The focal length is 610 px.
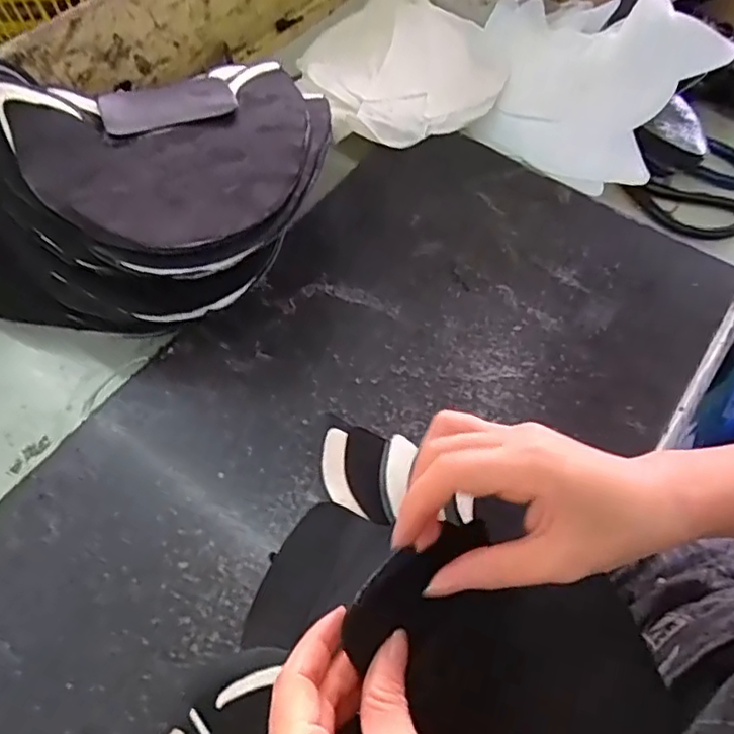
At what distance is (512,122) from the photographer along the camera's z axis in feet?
1.760

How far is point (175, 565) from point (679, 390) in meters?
0.329

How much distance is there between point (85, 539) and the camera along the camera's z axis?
13.85 inches

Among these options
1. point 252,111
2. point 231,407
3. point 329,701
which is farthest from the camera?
point 252,111

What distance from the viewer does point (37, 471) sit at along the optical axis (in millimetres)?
369

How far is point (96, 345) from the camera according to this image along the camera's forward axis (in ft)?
1.466

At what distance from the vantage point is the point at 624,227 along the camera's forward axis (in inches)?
18.54

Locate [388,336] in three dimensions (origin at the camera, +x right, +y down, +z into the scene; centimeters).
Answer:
(1.5, -2.1, 41.8)

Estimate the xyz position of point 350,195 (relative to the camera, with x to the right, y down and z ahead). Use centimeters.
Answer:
(-1.3, -13.3, 47.7)

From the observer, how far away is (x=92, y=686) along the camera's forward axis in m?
0.316

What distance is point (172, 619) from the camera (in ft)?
1.088

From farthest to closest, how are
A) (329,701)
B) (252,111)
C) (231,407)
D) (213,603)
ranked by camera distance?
(252,111)
(231,407)
(213,603)
(329,701)

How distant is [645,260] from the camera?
45.6 centimetres

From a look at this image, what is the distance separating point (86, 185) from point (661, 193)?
44.9 cm

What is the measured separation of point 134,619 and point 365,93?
44.1 cm

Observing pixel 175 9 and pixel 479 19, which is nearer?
pixel 175 9

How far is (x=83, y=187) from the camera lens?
1.246ft

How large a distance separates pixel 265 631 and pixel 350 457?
10.5 centimetres

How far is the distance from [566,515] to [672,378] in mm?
198

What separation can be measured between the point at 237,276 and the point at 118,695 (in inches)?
9.10

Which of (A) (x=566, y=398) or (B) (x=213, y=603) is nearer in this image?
(B) (x=213, y=603)

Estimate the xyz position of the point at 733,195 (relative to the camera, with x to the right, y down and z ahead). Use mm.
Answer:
(320, -150, 528)
